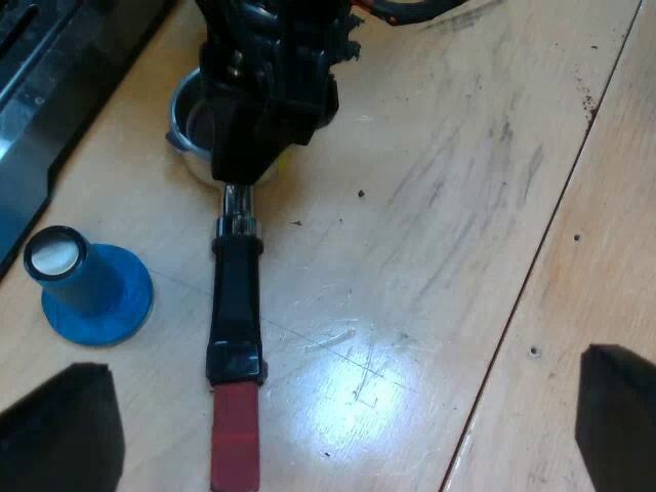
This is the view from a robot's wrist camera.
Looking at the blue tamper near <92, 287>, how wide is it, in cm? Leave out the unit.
4.9
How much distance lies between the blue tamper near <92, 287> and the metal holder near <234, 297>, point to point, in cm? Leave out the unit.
6.2
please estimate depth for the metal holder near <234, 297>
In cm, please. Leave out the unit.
29.3
